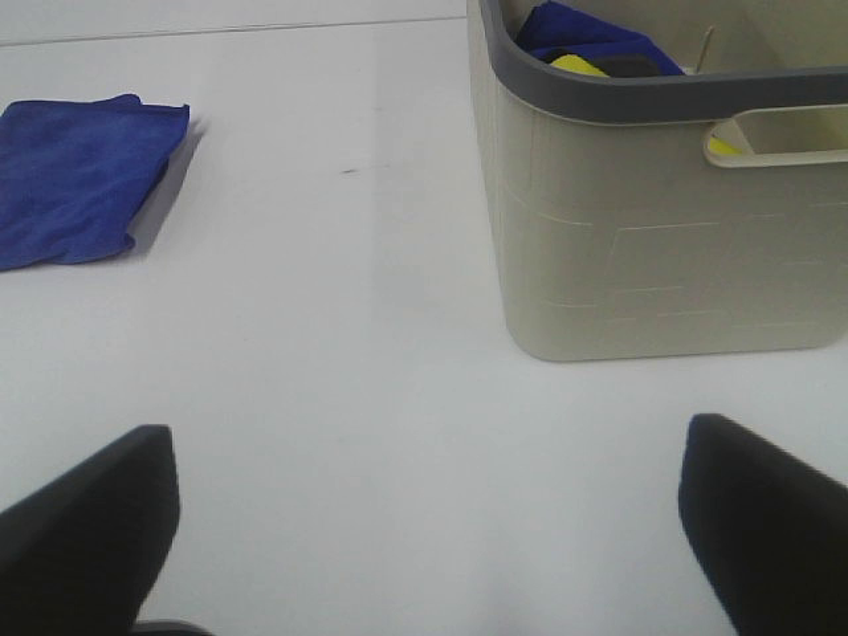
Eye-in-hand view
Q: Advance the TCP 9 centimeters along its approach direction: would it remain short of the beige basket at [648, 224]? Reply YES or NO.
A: YES
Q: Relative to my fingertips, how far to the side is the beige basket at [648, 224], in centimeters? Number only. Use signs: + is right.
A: +11.0
